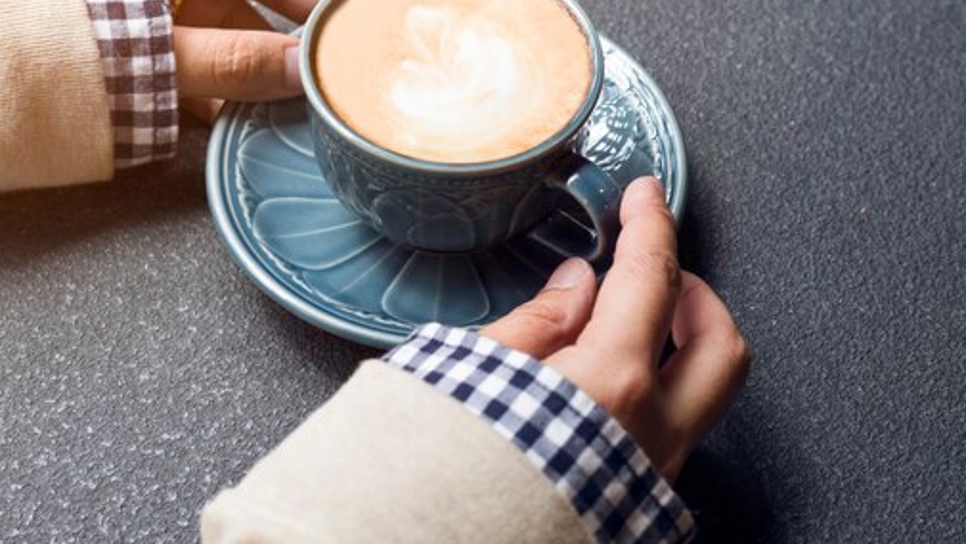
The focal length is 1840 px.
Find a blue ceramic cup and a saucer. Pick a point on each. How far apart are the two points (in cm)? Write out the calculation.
Blue ceramic cup: pixel (461, 184), depth: about 55.4 cm
Saucer: pixel (379, 269), depth: about 59.0 cm
Gap across the image: about 3.9 cm
Depth gap = 59.0 - 55.4 = 3.6 cm
Straight-line distance = sqrt(gap across the image^2 + depth gap^2) = sqrt(3.9^2 + 3.6^2) = 5.3 cm
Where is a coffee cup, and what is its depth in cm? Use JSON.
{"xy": [454, 100], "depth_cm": 59.0}
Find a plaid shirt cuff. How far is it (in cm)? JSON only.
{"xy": [123, 18], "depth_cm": 59.6}
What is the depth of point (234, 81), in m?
0.61
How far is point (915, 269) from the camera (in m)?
0.62
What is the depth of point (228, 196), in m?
0.59
